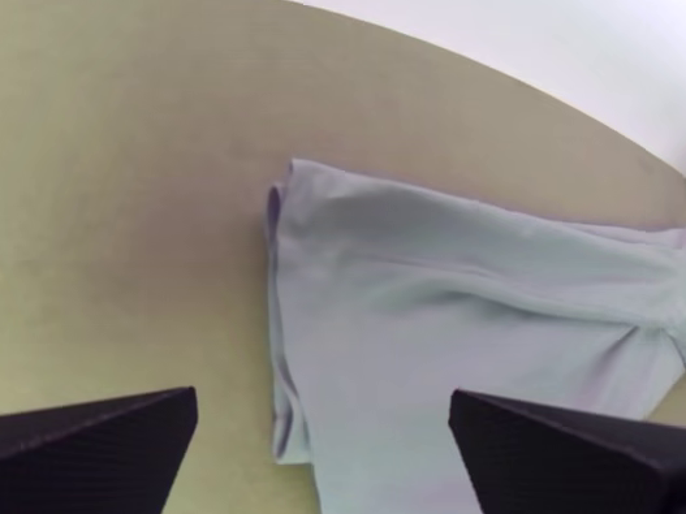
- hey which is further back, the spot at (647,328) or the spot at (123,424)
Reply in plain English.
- The more distant is the spot at (647,328).
